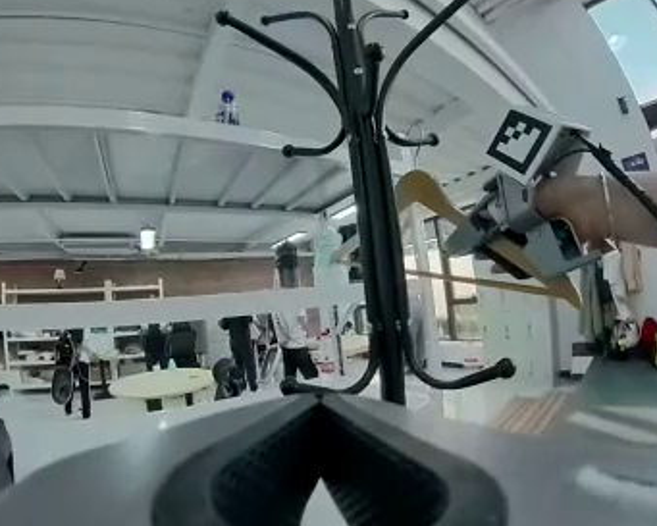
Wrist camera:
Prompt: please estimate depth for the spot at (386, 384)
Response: 33.5 centimetres.

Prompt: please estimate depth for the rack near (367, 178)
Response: 35.1 centimetres.

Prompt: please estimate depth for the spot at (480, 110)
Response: 188.3 centimetres.

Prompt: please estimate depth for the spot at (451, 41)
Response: 137.7 centimetres.

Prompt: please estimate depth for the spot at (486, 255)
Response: 31.2 centimetres.

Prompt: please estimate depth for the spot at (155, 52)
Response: 129.6 centimetres.

